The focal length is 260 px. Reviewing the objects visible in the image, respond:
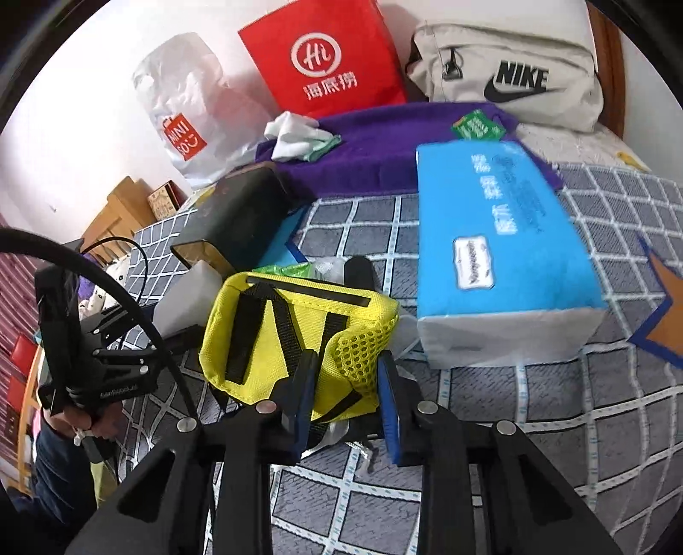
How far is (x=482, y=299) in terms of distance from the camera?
0.293 ft

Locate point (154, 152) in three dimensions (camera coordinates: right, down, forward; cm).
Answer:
(-64.1, -46.0, 61.1)

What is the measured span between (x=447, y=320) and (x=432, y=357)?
3.6 cm

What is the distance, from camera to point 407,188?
0.227 m

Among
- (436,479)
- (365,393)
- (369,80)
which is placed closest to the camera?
(436,479)

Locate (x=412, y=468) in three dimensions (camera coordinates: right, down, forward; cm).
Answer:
(3.3, 9.0, 10.7)

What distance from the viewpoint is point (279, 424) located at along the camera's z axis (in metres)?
0.073

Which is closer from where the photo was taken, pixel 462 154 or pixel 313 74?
pixel 462 154

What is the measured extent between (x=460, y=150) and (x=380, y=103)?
29.8cm

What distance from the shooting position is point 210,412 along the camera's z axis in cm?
16.0

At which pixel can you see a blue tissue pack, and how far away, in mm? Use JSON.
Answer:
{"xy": [500, 248], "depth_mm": 97}

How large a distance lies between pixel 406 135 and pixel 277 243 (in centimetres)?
23.4

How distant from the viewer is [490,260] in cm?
9.6

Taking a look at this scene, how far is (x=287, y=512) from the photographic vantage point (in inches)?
4.22

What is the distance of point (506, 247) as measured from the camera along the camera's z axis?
3.78 inches

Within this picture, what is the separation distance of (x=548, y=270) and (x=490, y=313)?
0.112 feet

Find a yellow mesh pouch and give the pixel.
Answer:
(295,333)

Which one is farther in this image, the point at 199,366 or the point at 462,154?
the point at 199,366

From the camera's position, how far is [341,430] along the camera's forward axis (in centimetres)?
12.3
